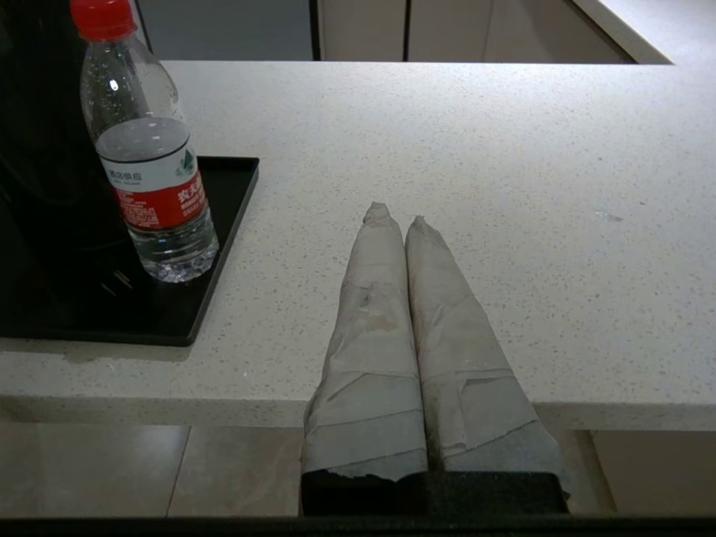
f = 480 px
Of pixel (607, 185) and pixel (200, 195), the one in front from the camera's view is pixel (200, 195).
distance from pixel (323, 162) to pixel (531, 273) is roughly 26 centimeters
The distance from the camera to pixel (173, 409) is 34 centimeters.
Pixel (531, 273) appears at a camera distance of 42 centimeters.
